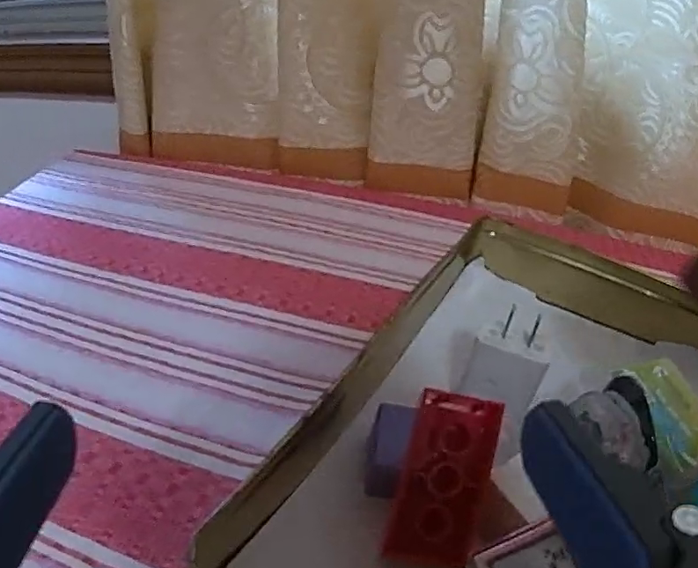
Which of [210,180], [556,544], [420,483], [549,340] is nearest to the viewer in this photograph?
[556,544]

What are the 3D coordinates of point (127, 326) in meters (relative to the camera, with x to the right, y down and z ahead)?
(-0.124, 0.025, 0.285)

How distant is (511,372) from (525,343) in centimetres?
1.4

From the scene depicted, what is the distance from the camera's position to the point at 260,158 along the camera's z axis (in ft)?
1.564

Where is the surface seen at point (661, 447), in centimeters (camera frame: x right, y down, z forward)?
(14.7, 7.7, 21.3)

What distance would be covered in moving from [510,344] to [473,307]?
3.67 inches

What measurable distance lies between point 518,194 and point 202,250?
0.904ft

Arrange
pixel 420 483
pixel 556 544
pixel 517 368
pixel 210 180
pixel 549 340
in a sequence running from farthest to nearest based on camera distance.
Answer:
pixel 210 180, pixel 549 340, pixel 517 368, pixel 420 483, pixel 556 544

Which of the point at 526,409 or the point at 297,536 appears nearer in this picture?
the point at 297,536

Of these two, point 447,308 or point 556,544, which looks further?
point 447,308

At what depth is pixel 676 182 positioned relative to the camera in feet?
1.367

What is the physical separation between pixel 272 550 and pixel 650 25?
1.494ft

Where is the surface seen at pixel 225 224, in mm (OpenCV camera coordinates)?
(-92, -44, 395)

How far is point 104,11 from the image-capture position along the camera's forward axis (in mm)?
500

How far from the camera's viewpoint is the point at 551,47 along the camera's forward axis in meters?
0.367

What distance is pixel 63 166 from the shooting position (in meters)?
0.451

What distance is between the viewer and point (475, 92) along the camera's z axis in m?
0.412

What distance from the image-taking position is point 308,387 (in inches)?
10.57

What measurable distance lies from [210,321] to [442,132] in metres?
0.255

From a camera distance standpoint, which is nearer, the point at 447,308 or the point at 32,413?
the point at 32,413

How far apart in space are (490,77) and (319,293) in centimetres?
23.0

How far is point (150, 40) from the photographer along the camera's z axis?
425 millimetres

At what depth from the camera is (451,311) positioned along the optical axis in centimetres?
31.7
